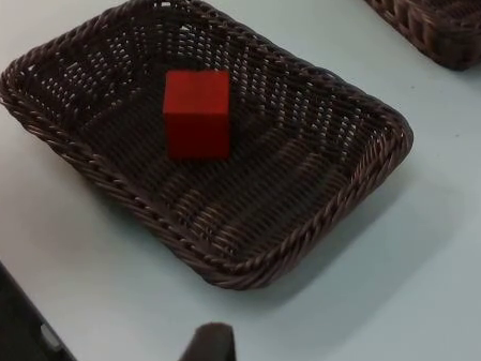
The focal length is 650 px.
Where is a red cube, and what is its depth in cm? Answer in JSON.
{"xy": [197, 95], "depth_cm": 49.1}
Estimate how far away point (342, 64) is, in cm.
61.3
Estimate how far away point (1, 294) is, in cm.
131.9
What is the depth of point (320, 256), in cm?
46.6
